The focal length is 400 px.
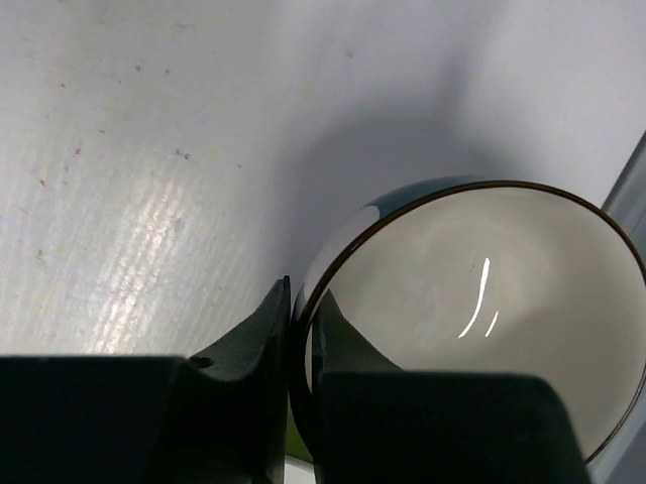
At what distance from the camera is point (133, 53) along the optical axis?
13.9 centimetres

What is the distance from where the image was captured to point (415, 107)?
158 millimetres

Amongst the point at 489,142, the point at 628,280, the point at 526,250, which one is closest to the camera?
the point at 628,280

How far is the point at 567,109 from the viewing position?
0.551 ft

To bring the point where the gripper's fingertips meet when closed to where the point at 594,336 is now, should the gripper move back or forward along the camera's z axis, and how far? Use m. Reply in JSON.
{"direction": "back", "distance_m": 0.019}

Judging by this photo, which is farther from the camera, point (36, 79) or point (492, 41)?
point (492, 41)

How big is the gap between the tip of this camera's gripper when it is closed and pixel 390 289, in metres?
0.039

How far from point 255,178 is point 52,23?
0.280 feet

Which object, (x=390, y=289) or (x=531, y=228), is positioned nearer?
(x=531, y=228)

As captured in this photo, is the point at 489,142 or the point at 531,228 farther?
the point at 489,142

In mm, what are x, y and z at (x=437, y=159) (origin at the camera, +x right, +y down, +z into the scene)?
(48, -35, 165)

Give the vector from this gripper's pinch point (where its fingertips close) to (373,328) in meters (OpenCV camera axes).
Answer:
(0.028, 0.018, 0.019)

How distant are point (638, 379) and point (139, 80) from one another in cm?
19.2

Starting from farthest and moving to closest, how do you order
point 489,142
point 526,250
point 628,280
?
point 489,142 > point 526,250 > point 628,280

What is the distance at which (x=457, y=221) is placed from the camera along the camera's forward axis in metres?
0.153

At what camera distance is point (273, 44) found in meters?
0.145

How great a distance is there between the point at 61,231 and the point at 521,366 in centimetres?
18.7

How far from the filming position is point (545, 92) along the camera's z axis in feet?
0.540

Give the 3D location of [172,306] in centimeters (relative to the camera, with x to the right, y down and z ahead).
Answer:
(-6.2, 2.5, 16.3)

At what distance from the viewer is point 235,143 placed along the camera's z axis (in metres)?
0.151

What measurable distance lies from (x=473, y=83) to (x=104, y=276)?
16.8cm

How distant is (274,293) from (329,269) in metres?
0.027

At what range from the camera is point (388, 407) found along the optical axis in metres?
0.032

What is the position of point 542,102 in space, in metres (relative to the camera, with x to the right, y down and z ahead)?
(0.094, -0.060, 0.166)

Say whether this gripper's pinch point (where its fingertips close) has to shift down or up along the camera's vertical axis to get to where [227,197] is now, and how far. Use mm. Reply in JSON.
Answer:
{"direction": "up", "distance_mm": 36}

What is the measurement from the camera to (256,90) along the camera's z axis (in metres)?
0.148

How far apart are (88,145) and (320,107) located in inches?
3.44
